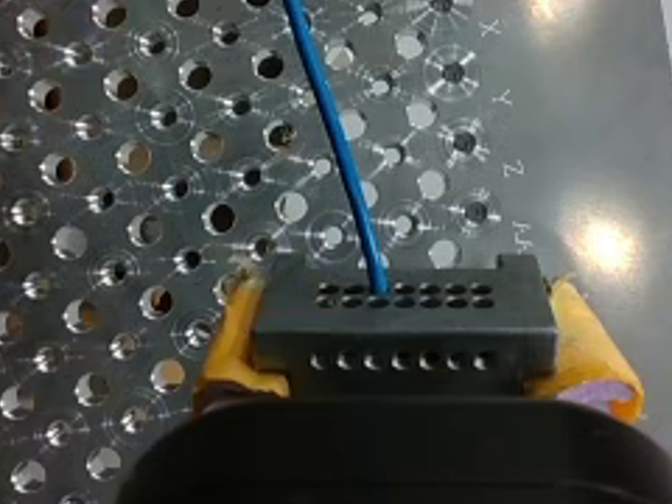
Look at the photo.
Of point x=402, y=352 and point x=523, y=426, point x=402, y=352 is lower.
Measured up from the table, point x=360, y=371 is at 12cm.
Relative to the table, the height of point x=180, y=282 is 0cm.
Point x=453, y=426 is 15cm above the table.
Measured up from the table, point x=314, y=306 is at 11cm.
